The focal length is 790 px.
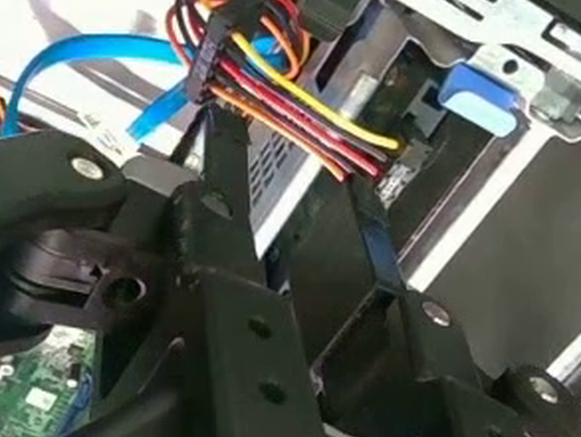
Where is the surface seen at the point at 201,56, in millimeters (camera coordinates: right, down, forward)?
(-20, -36, 175)

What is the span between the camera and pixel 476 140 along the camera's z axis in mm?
185

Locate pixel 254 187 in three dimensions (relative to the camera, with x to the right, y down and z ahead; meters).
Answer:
(-0.011, -0.009, 0.226)

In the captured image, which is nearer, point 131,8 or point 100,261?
point 100,261

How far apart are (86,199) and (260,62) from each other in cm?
7.5

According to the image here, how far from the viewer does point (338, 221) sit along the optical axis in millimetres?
154

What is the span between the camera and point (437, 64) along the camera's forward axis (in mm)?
171

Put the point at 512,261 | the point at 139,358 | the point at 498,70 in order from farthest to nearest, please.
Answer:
1. the point at 512,261
2. the point at 498,70
3. the point at 139,358

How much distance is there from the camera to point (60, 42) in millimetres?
190

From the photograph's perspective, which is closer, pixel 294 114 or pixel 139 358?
pixel 139 358

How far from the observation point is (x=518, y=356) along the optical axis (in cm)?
24.6

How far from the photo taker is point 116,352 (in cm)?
11.3

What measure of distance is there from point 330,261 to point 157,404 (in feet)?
0.225

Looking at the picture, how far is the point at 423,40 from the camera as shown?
0.583ft

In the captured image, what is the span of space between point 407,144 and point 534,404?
0.235 ft

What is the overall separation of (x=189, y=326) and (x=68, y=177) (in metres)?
0.030

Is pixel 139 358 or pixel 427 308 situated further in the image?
pixel 427 308

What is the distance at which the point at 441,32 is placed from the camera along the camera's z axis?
177mm

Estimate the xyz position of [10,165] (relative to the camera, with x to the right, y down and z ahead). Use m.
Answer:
(-0.037, -0.007, 0.103)

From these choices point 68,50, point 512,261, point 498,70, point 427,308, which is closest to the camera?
point 427,308

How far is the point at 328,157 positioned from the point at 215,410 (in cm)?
10.8

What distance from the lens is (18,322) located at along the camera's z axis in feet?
0.344

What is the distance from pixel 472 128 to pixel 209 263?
0.096m
